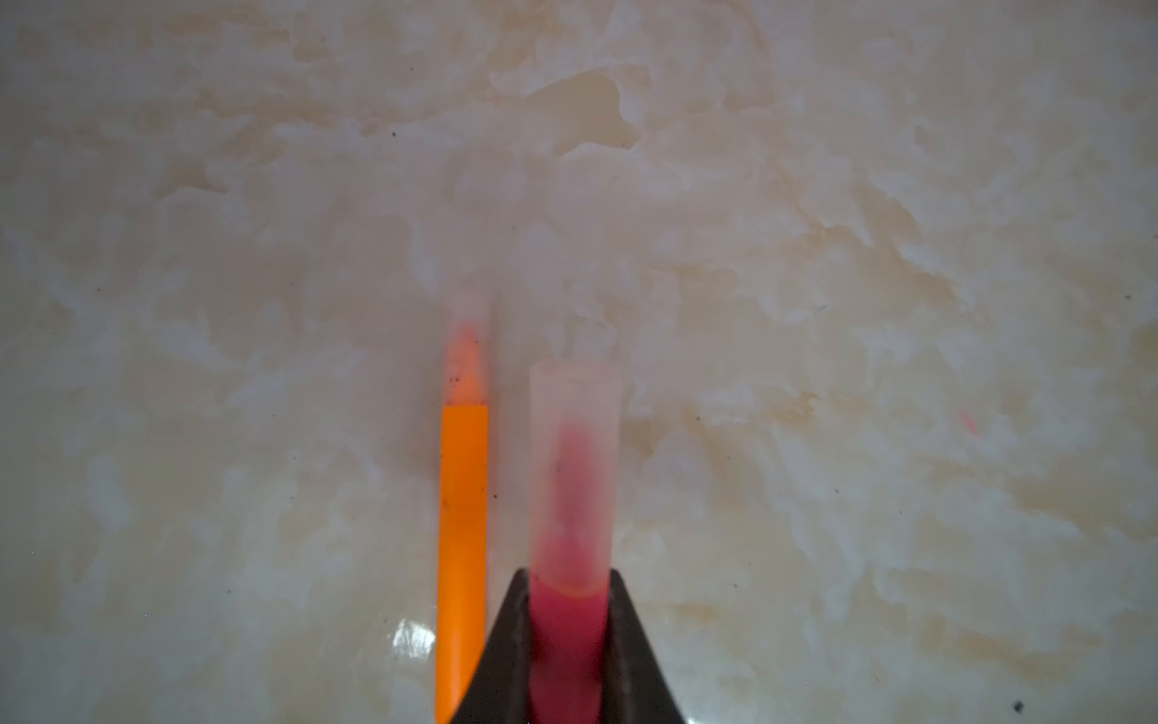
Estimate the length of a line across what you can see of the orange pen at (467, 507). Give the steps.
Real size ≈ 1.5 cm
Opposite edges: (439, 506), (486, 508)
Apparent size = √((486 − 439)² + (508 − 506)²) = 47 px
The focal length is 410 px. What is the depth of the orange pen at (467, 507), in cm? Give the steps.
Distance = focal length × real size / apparent size = 410 × 1.5 / 47 = 13.1 cm
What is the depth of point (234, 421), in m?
0.144
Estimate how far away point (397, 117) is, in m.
0.150
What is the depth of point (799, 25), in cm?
15.0
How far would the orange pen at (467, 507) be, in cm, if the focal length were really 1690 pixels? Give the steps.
Distance = focal length × real size / apparent size = 1690 × 1.5 / 47 = 53.9 cm
